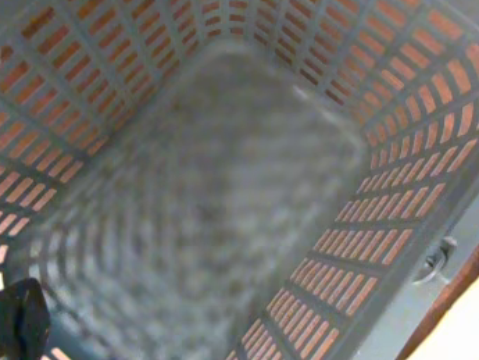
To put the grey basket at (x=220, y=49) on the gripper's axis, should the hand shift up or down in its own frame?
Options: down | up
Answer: down
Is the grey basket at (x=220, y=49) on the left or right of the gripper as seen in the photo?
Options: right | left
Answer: left
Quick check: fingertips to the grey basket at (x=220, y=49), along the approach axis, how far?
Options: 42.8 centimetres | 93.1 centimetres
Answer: 42.8 centimetres
